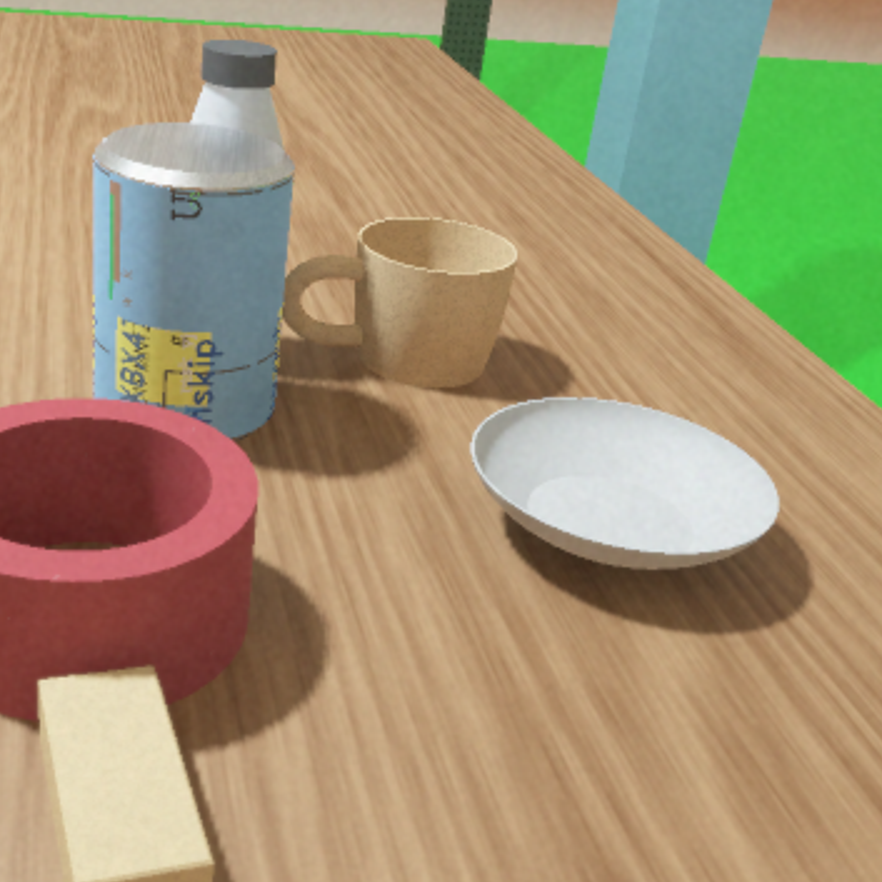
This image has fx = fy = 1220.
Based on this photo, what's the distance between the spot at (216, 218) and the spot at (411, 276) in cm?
11.5 centimeters
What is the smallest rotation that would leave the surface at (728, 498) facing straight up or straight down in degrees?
39°
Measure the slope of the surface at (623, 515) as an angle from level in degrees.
0°
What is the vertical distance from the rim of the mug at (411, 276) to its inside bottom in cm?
5.4 centimeters
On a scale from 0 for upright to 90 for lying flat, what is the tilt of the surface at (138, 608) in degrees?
0°
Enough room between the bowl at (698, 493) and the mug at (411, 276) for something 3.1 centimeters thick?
yes
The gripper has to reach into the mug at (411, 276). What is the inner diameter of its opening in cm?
6.9 centimeters
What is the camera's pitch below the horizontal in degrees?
28°
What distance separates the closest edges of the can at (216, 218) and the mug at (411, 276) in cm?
2.1 centimeters
